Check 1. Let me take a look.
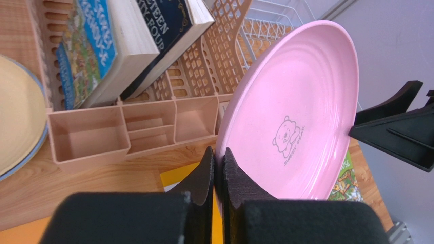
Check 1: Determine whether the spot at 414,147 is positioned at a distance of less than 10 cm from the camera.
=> no
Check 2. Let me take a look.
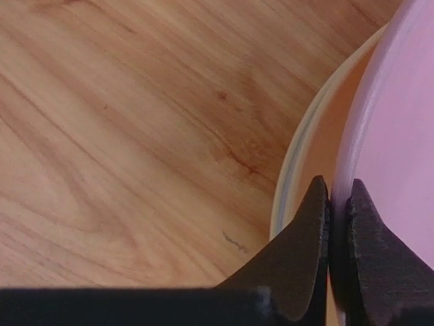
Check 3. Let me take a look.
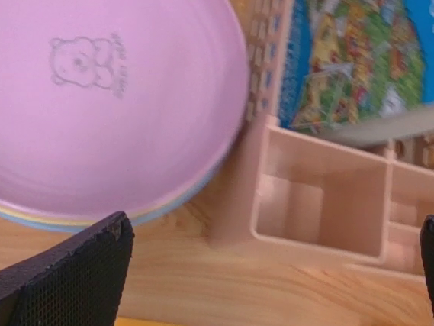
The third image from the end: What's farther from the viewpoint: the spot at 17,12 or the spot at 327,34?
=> the spot at 17,12
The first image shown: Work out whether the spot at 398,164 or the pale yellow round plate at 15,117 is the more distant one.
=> the spot at 398,164
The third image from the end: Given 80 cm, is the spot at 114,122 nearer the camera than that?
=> yes
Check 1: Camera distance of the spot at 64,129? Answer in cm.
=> 32.0 cm
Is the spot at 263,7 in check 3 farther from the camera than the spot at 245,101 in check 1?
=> yes
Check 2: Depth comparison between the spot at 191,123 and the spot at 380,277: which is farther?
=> the spot at 191,123
